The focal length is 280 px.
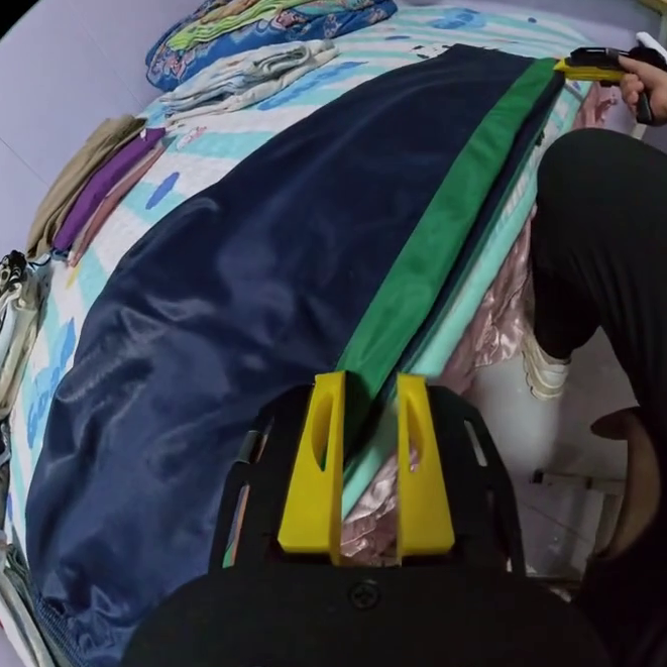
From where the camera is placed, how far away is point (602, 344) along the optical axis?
88.9 cm

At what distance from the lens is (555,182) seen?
30.9 centimetres

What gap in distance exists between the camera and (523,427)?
92.0 cm

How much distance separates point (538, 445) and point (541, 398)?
0.193m

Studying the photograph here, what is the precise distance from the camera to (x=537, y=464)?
0.846 metres

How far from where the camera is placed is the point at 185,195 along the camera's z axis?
56.2 centimetres

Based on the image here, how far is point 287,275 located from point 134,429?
24.6 cm

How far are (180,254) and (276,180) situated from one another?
0.152 metres

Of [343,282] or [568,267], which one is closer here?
[343,282]

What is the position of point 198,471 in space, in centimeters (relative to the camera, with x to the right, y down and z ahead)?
(-13.9, 13.1, 24.7)

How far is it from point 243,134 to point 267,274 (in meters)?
0.553

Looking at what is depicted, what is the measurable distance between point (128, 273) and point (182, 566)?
367 mm

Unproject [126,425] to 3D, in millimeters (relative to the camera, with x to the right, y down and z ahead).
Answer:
(-250, 97, 280)

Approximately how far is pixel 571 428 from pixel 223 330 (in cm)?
124.8

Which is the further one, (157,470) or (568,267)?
(568,267)

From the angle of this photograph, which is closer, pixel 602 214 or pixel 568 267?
pixel 602 214

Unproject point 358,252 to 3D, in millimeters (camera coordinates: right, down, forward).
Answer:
(23, -78, 272)

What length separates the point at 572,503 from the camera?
28.78 inches

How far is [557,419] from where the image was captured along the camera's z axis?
87.5cm

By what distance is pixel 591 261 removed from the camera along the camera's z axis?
11.49 inches

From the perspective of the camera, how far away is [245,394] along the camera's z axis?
26.3 cm
